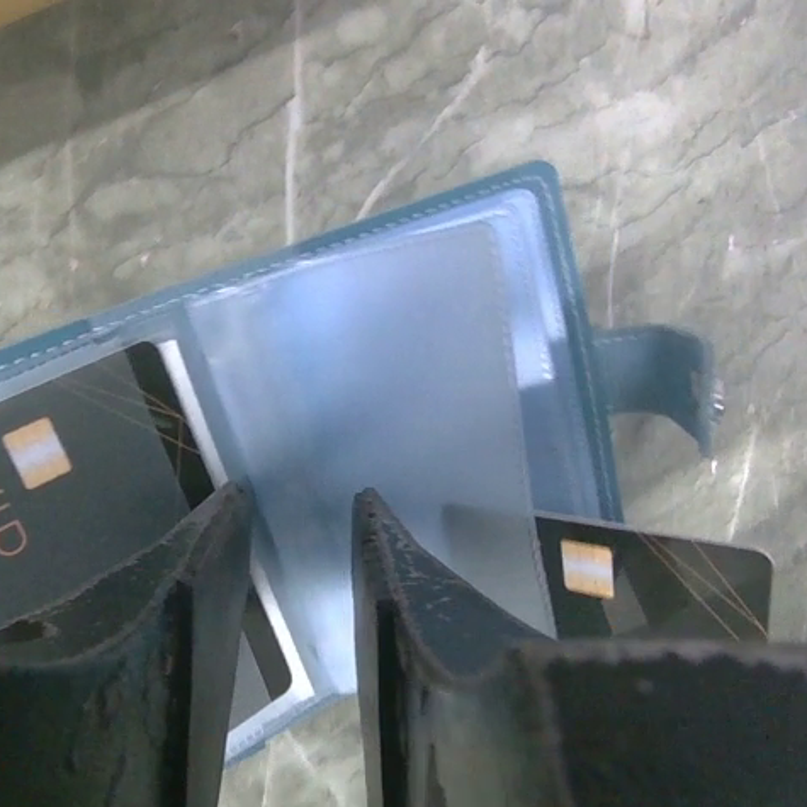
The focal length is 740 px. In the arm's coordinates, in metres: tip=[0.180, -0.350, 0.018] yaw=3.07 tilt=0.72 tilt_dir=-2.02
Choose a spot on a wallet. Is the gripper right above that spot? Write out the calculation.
Wallet: at (388, 361)
Where the gripper would land: (296, 495)
Error right in the picture ≈ 0.019 m
Error up in the picture ≈ 0.027 m
Picture right, in the arm's axes = (cos(yaw), sin(yaw)) = (cos(3.07), sin(3.07)) = (-0.997, 0.072)
Picture up, in the arm's axes = (-sin(yaw), cos(yaw)) = (-0.072, -0.997)
Move = error right × picture right + error up × picture up = 0.019 × (-0.997, 0.072) + 0.027 × (-0.072, -0.997) = (-0.021, -0.026) m
Goal = tip + move = (0.180, -0.350) + (-0.021, -0.026) = (0.159, -0.376) m
Length of the move = √((-0.021)² + (-0.026)²) = 0.033 m
Lined up (within 0.02 m)? 0.033 ≥ 0.02, so no
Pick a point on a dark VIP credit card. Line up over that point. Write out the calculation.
Dark VIP credit card: at (22, 496)
Where the gripper would land: (296, 495)
Error right in the picture ≈ -0.052 m
Error up in the picture ≈ 0.004 m
Picture right, in the arm's axes = (cos(yaw), sin(yaw)) = (cos(3.07), sin(3.07)) = (-0.997, 0.072)
Picture up, in the arm's axes = (-sin(yaw), cos(yaw)) = (-0.072, -0.997)
Move = error right × picture right + error up × picture up = -0.052 × (-0.997, 0.072) + 0.004 × (-0.072, -0.997) = (0.052, -0.008) m
Goal = tip + move = (0.180, -0.350) + (0.052, -0.008) = (0.232, -0.358) m
Length of the move = √(0.052² + (-0.008)²) = 0.053 m
Lined up already (within 0.02 m)? 0.053 ≥ 0.02, so no
